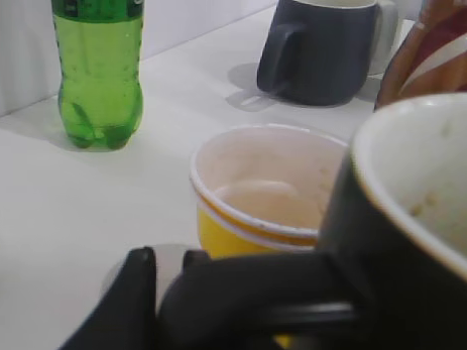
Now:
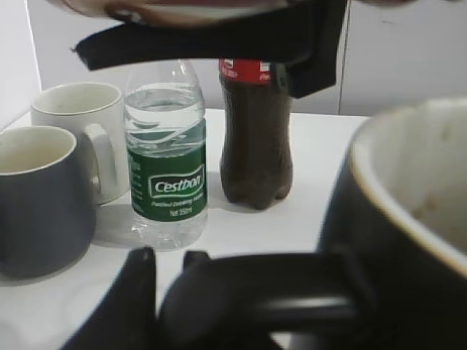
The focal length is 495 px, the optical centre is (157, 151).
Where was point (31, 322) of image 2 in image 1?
[308, 128]
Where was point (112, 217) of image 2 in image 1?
[372, 84]
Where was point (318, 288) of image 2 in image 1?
on the gripper
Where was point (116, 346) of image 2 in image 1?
on the gripper
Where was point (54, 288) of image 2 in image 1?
[325, 115]
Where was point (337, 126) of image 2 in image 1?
out of view
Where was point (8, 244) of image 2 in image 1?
[300, 68]
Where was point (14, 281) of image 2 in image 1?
[290, 103]
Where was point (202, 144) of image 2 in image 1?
out of view
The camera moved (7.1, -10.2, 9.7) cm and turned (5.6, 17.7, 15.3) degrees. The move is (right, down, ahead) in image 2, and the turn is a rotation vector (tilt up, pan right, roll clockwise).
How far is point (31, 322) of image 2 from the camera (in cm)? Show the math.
Same point in image 1: (308, 128)
Lens distortion: small
Without the rotation = (308, 128) rotated by (-5.6, -17.7, -15.3) degrees = (148, 159)
Shift in y = 159 - 322 = -163 px
Pixels from centre = 159 - 151 = 8 px
Depth = (focal length * move down - pixels from centre * move ahead) / shift = (495 * (-10.2) - 8 * 9.7) / (-163) = (-5049 - 77.6) / (-163) = -5126.6 / (-163) = 31.5 cm
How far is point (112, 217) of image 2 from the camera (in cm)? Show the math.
Same point in image 1: (372, 84)
Lens distortion: small
Without the rotation = (372, 84) rotated by (-5.6, -17.7, -15.3) degrees = (191, 105)
Shift in y = 105 - 217 = -112 px
Pixels from centre = 105 - 151 = -46 px
Depth = (focal length * move down - pixels from centre * move ahead) / shift = (495 * (-10.2) - (-46) * 9.7) / (-112) = (-5049 - (-446.2)) / (-112) = -4602.8 / (-112) = 41.1 cm
